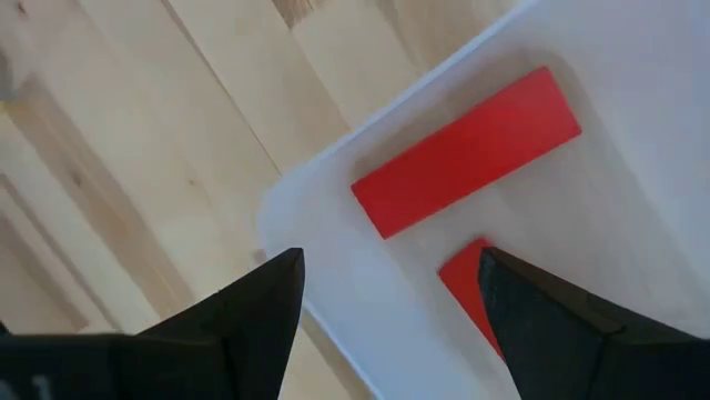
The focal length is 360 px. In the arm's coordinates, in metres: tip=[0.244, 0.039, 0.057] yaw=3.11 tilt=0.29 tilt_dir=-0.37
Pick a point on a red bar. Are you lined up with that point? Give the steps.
Red bar: at (466, 152)
Where the gripper would land: (413, 218)
Error right in the picture ≈ 0.020 m
Error up in the picture ≈ 0.029 m
Picture right, in the arm's axes = (cos(yaw), sin(yaw)) = (cos(3.11), sin(3.11)) = (-1.000, 0.032)
Picture up, in the arm's axes = (-sin(yaw), cos(yaw)) = (-0.032, -1.000)
Move = error right × picture right + error up × picture up = 0.020 × (-1.000, 0.032) + 0.029 × (-0.032, -1.000) = (-0.021, -0.028) m
Goal = tip + move = (0.244, 0.039) + (-0.021, -0.028) = (0.223, 0.011) m
Length of the move = √((-0.021)² + (-0.028)²) = 0.035 m
Lined up (within 0.02 m)? 0.035 ≥ 0.02, so no
